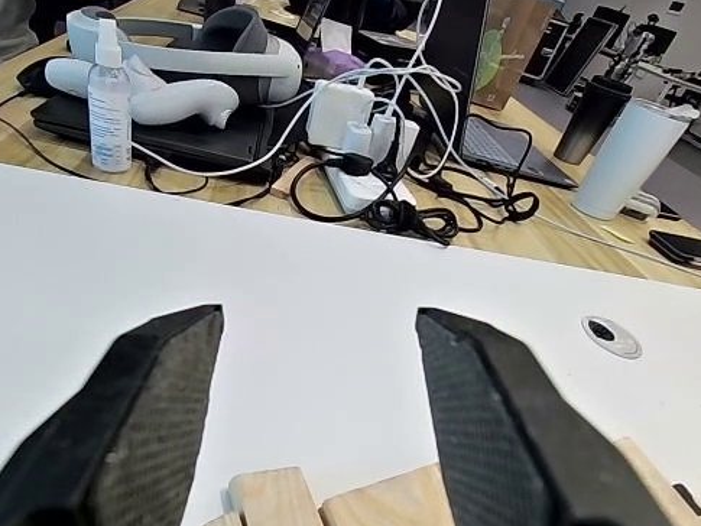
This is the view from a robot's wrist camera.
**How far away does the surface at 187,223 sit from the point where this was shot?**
41.7 cm

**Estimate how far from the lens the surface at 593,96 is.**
92.0 cm

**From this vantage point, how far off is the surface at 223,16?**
66.5 cm

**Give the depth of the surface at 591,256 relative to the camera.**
62.6 cm

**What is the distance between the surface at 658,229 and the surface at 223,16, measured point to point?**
77.7 cm

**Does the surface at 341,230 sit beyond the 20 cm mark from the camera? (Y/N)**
Y

